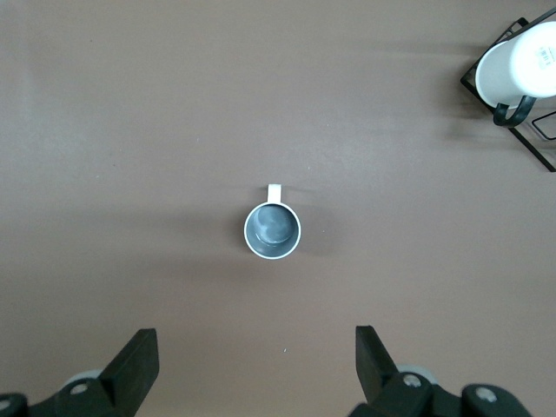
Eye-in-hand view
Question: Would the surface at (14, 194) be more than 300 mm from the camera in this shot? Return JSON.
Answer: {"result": true}

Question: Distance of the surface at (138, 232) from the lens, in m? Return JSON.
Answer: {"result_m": 0.582}

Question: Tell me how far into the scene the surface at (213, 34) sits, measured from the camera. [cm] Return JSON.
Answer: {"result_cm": 54.8}

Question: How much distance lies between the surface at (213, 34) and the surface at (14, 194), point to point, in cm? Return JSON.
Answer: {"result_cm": 44.0}

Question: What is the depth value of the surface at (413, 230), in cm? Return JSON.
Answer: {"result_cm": 57.1}

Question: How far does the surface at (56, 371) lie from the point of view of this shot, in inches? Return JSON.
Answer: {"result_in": 24.0}

